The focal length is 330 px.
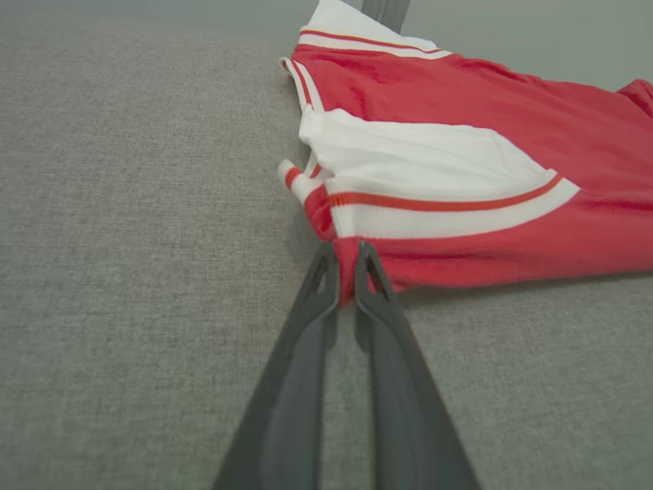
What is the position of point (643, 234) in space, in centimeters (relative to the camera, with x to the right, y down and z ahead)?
(17.5, -0.6, 17.2)

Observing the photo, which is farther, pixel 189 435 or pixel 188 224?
pixel 188 224

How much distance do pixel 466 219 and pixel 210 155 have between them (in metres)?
0.130

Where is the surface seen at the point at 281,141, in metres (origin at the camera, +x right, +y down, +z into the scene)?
(-0.026, -0.059, 0.187)

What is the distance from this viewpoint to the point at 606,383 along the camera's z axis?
13.4 cm

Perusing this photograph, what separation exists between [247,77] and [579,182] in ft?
0.756

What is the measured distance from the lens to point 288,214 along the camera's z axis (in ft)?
0.510

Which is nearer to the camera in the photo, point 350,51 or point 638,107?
point 350,51

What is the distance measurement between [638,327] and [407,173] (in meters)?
0.135

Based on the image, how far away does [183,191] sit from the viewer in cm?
15.4

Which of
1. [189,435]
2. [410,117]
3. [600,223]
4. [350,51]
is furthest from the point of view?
[350,51]

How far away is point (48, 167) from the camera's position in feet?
0.495

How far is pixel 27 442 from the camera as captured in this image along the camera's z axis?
0.094 metres

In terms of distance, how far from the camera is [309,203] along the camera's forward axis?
0.459ft

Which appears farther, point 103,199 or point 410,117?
point 410,117

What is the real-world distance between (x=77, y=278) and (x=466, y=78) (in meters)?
0.310

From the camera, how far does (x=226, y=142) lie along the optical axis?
7.04 inches

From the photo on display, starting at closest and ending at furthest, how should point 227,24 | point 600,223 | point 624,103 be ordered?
point 600,223 < point 624,103 < point 227,24

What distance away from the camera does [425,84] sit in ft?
0.842

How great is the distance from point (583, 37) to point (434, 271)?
803 mm

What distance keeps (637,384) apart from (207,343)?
17.9 cm

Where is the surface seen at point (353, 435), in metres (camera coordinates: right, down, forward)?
(0.009, 0.062, 0.109)

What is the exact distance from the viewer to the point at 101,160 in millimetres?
158
